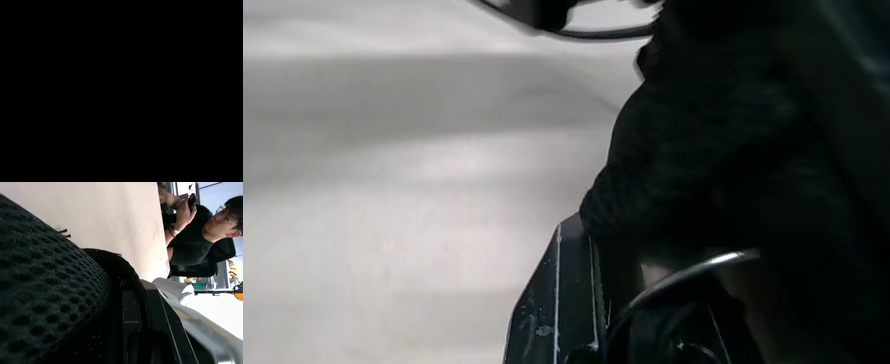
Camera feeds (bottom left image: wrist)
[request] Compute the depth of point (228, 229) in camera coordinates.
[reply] About 0.789 meters.
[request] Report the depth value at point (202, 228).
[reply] I'd estimate 0.883 meters.
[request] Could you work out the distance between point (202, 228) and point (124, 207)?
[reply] I'd say 0.758 meters.
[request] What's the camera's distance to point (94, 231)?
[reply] Estimated at 0.218 meters.
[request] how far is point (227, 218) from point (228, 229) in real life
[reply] I'd say 0.054 meters.
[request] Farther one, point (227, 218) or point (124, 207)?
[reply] Point (227, 218) is further.
